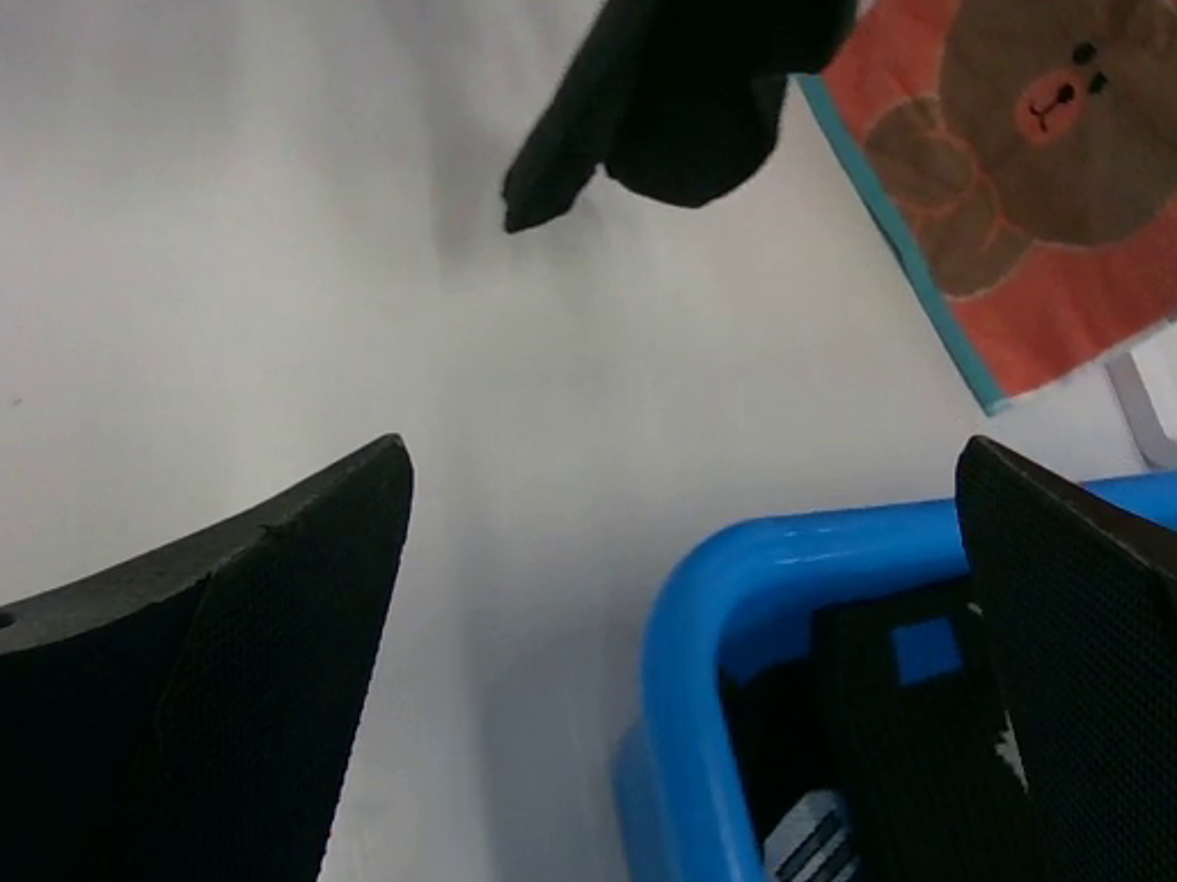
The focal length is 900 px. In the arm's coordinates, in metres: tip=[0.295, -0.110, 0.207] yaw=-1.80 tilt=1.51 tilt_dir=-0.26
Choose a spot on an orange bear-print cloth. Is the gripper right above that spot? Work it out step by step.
Orange bear-print cloth: at (1109, 88)
Spot straight below the gripper: (441, 728)
Error right in the picture ~ 0.243 m
Error up in the picture ~ 0.283 m
Picture right, in the arm's axes = (cos(yaw), sin(yaw)) = (cos(-1.80), sin(-1.80)) = (-0.227, -0.974)
Picture up, in the arm's axes = (-sin(yaw), cos(yaw)) = (0.974, -0.227)
Move = error right * picture right + error up * picture up = 0.243 * (-0.227, -0.974) + 0.283 * (0.974, -0.227) = (0.220, -0.301) m
Target = tip + move = (0.295, -0.110) + (0.220, -0.301) = (0.515, -0.411) m
Length of the move = sqrt(0.220**2 + (-0.301)**2) = 0.373 m
Lined up (within 0.02 m)? 0.373 >= 0.02, so no
